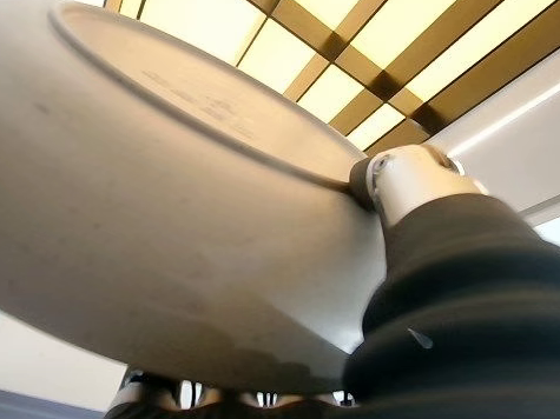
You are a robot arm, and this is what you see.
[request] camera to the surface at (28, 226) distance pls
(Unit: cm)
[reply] Close to 7.0 centimetres.
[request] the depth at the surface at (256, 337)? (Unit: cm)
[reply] Approximately 7.8 centimetres.
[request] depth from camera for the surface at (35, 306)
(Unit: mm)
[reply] Roughly 70 millimetres.
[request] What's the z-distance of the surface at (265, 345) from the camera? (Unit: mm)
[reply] 78 millimetres or so.
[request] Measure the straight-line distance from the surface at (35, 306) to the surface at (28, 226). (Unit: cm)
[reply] 1.6 centimetres or so.
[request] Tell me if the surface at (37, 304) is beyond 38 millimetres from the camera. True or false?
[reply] true
